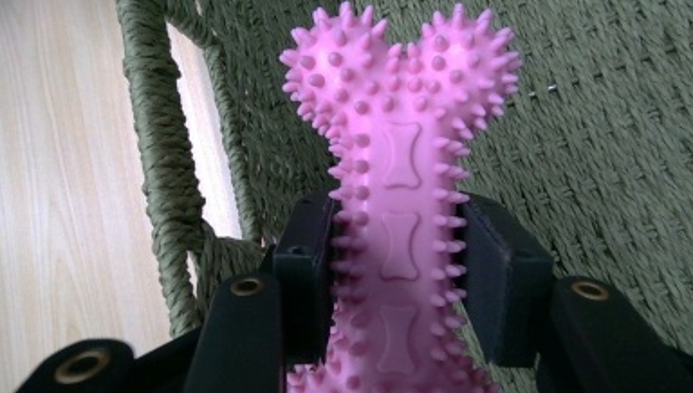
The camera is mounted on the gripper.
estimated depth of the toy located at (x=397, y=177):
7.6 cm
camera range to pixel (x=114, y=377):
5.2 cm
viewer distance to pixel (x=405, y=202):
7.6 cm
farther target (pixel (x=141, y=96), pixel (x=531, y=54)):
Pixel (x=531, y=54)
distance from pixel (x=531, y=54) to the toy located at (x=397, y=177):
15.5 cm
